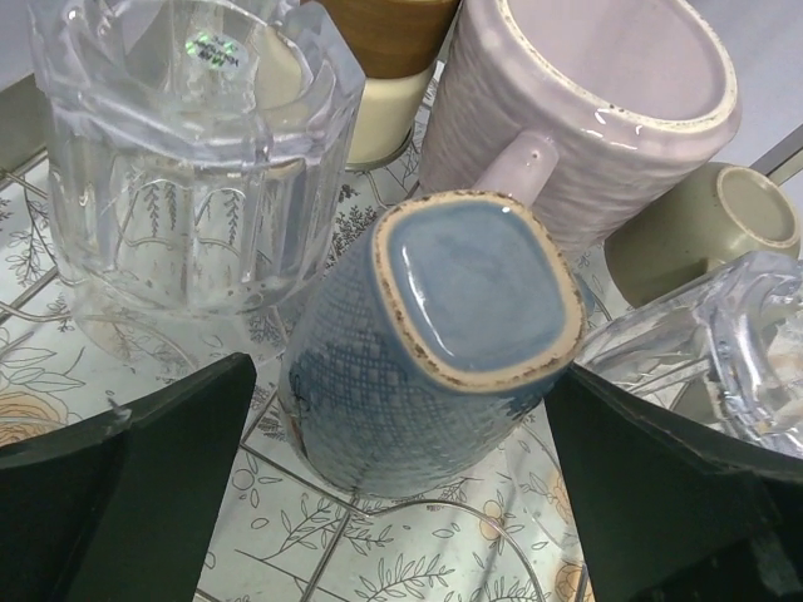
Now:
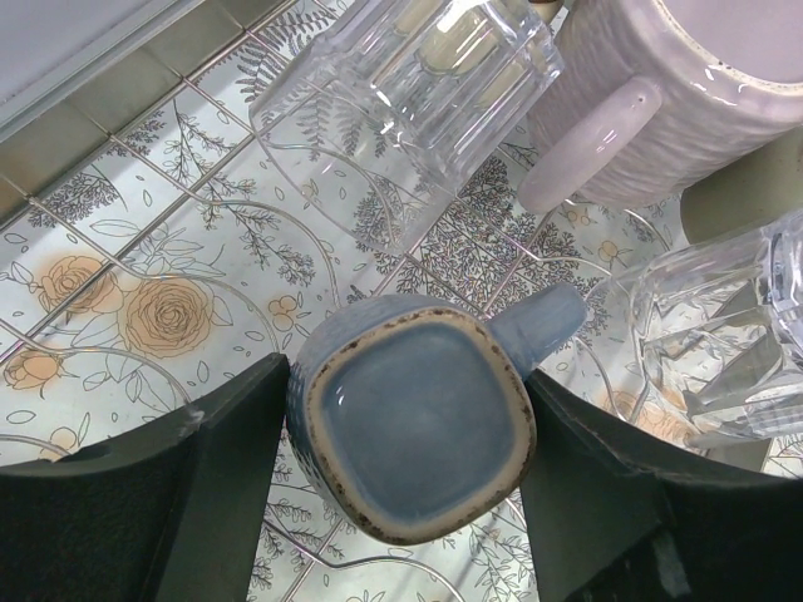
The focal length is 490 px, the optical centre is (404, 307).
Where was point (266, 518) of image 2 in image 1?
on the gripper
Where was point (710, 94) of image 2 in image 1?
[608, 140]
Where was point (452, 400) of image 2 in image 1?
moved
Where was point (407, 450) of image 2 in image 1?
moved
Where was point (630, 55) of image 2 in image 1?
[516, 104]
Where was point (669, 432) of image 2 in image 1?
hidden
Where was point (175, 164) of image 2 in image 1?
[23, 259]
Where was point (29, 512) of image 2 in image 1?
on the gripper
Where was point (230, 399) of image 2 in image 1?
on the gripper
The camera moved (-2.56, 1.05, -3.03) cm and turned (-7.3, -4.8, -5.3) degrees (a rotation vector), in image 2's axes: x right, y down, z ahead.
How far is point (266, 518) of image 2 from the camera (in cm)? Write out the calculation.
Same point in image 1: it moves with the camera, so can't triangulate
Estimated depth ≈ 4.9 cm
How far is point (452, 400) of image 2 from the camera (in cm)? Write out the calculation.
Same point in image 1: it moved, so can't triangulate
Estimated depth ≈ 10.4 cm
